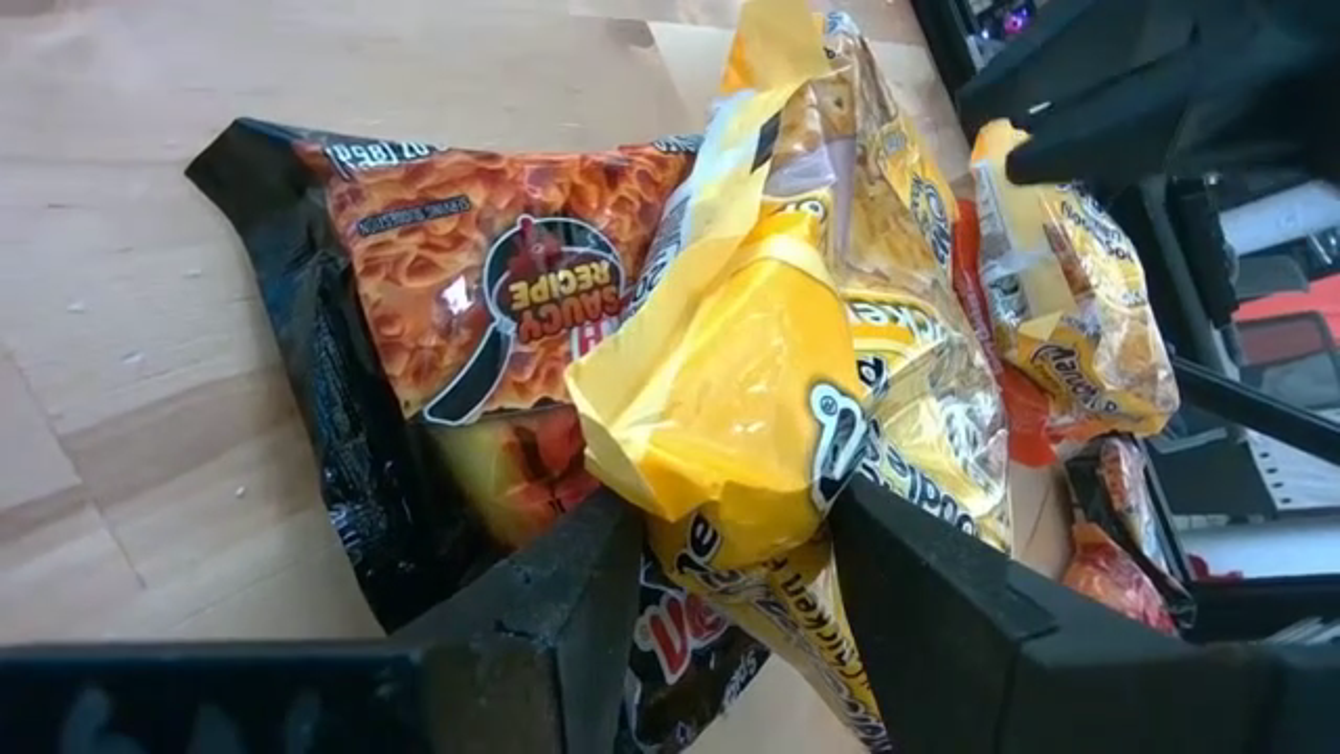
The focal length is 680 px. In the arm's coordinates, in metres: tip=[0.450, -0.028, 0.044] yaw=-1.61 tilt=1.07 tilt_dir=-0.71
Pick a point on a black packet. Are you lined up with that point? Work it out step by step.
Black packet: pixel (463, 334)
Going straight down, the gripper lands at: (738, 501)
Error right in the picture ≈ -0.042 m
Error up in the picture ≈ 0.021 m
Picture right, in the arm's axes = (cos(yaw), sin(yaw)) = (cos(-1.61), sin(-1.61)) = (-0.039, -0.999)
Picture up, in the arm's axes = (-sin(yaw), cos(yaw)) = (0.999, -0.039)
Move = error right × picture right + error up × picture up = -0.042 × (-0.039, -0.999) + 0.021 × (0.999, -0.039) = (0.023, 0.041) m
New position = tip + move = (0.450, -0.028) + (0.023, 0.041) = (0.473, 0.013) m
Length of the move = √(0.023² + 0.041²) = 0.047 m
Lined up (within 0.02 m)? 0.047 ≥ 0.02, so no
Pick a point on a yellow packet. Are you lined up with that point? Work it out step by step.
Yellow packet: pixel (807, 398)
Going straight down, the gripper lands at: (738, 501)
Error right in the picture ≈ -0.012 m (measured parallel to the ground, though from here the point appears right of the landing spot)
Error up in the picture ≈ 0.009 m
Picture right, in the arm's axes = (cos(yaw), sin(yaw)) = (cos(-1.61), sin(-1.61)) = (-0.039, -0.999)
Picture up, in the arm's axes = (-sin(yaw), cos(yaw)) = (0.999, -0.039)
Move = error right × picture right + error up × picture up = -0.012 × (-0.039, -0.999) + 0.009 × (0.999, -0.039) = (0.009, 0.012) m
New position = tip + move = (0.450, -0.028) + (0.009, 0.012) = (0.459, -0.016) m
Length of the move = √(0.009² + 0.012²) = 0.015 m
Lined up (within 0.02 m)? 0.015 < 0.02, so yes
